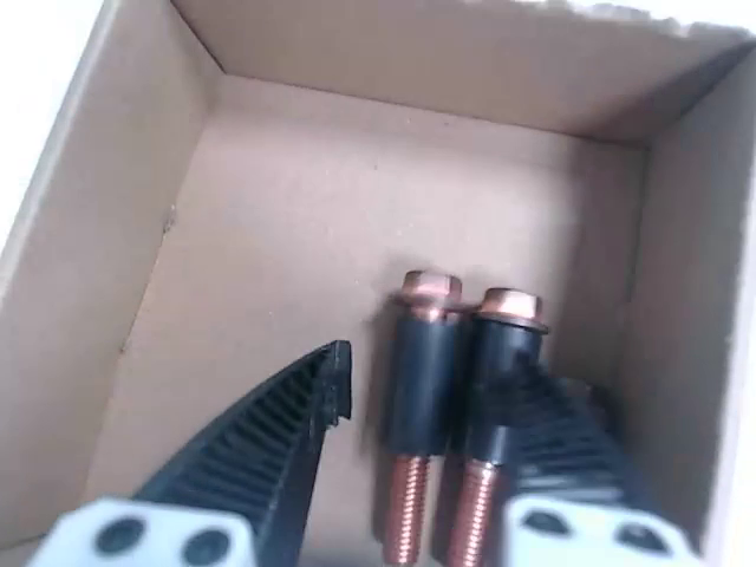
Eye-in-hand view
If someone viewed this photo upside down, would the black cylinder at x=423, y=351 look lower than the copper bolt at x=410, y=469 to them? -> Yes
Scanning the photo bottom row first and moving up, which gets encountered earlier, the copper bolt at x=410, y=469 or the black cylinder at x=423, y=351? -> The copper bolt
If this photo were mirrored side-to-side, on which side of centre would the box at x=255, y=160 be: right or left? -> Right
